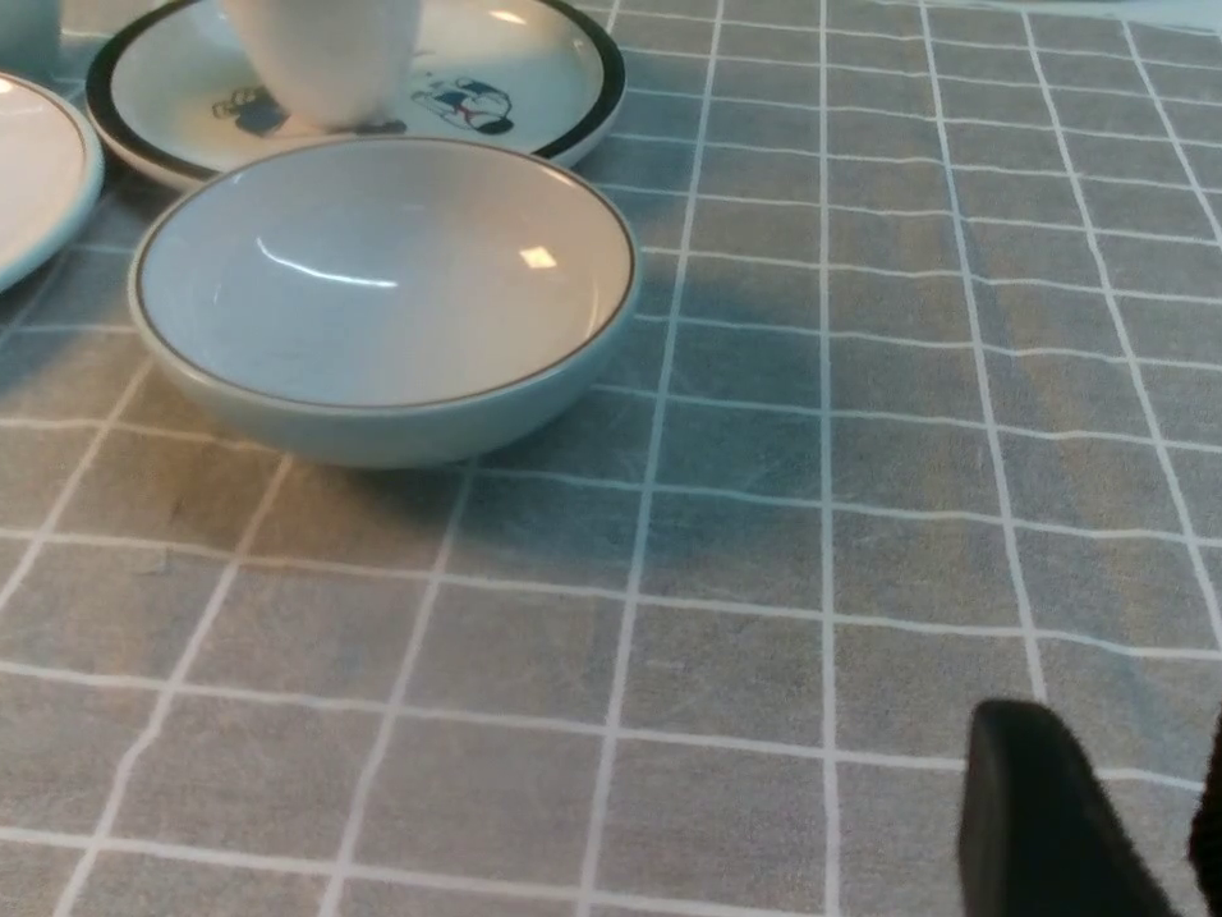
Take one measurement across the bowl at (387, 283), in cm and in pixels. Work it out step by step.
Real size ≈ 12.1 cm
Opposite edges: (131, 302), (634, 302)
Size in pixels = 634 − 131 = 503 px
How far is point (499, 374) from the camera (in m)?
0.336
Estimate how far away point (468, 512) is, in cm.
30.1
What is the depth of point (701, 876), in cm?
23.4
